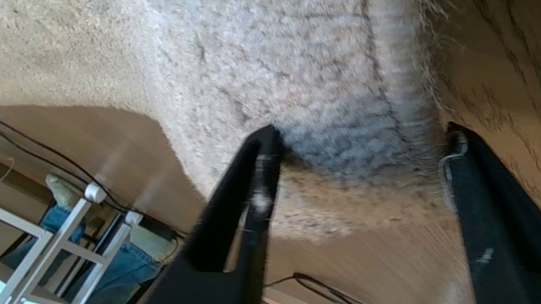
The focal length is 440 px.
For this photo, is pixel (39,93) or pixel (511,105) closer to the camera?
Pixel (511,105).
In terms of depth, which comes first from the camera: pixel (119,272) or pixel (490,111)?
Pixel (490,111).
Which is nearer to the camera, would you say: pixel (116,87) or pixel (29,286)?
Pixel (116,87).
Less than 30 centimeters between the lens and pixel (523,55)? Write 1 for yes and 0 for no.
1
